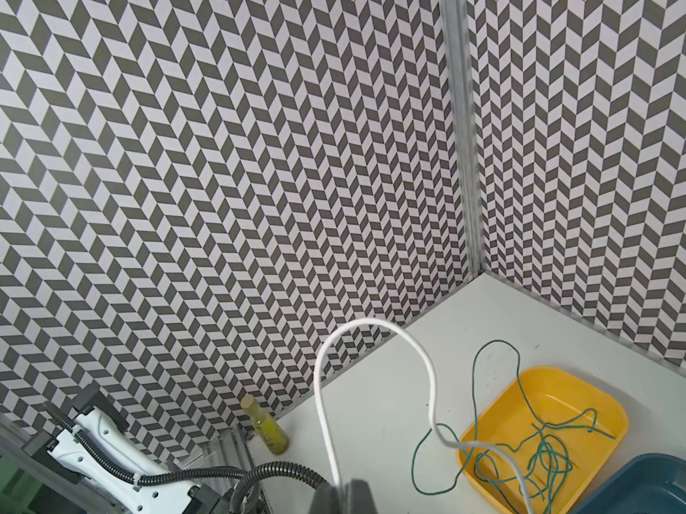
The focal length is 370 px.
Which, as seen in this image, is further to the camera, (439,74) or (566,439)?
(439,74)

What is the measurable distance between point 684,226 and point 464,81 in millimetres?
432

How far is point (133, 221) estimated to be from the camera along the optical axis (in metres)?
0.575

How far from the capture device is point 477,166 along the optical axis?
2.853 feet

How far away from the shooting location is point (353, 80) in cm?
68.1

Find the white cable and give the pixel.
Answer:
(432,388)

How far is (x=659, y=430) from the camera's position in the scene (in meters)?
0.587

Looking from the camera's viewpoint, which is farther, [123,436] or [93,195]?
[93,195]

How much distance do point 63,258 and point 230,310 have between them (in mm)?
283

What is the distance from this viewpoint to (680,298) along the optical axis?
1.981 ft

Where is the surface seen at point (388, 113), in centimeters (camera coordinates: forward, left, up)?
(73.6, -8.6, 25.1)

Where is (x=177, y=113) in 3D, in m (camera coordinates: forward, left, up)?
(0.559, 0.248, 0.197)

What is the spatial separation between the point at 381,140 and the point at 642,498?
0.672 meters

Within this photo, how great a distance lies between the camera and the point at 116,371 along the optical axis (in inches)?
24.88

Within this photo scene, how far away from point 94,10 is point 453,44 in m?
0.589

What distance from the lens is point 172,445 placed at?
0.734m

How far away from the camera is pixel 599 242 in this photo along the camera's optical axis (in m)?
0.689

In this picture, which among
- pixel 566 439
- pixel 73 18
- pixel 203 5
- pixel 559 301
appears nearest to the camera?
pixel 73 18
